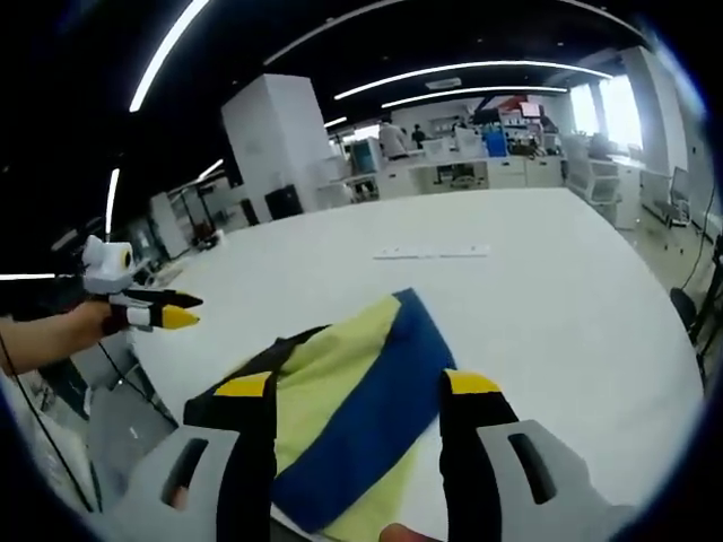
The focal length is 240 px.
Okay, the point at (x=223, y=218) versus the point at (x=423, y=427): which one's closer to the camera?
The point at (x=423, y=427).
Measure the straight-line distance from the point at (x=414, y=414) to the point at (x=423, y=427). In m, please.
0.02 meters.
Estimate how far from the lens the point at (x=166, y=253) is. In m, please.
6.15 meters.
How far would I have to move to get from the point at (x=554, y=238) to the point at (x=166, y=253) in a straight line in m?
8.94 meters.
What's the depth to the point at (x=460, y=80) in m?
4.31 meters.
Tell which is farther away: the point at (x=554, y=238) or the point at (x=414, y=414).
The point at (x=554, y=238).
